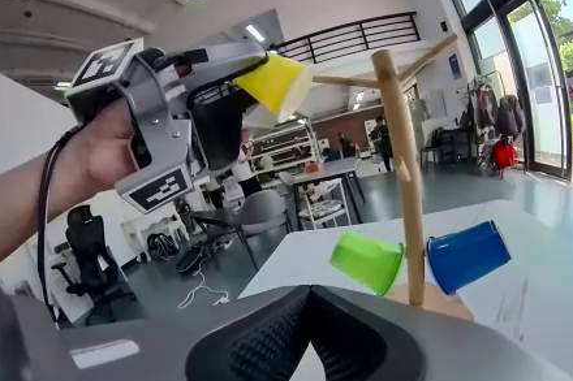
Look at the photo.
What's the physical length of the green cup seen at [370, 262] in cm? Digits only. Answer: 8
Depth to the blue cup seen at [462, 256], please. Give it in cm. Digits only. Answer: 17
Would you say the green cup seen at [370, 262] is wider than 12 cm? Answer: no
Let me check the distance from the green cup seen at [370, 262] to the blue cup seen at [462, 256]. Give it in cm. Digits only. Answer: 10
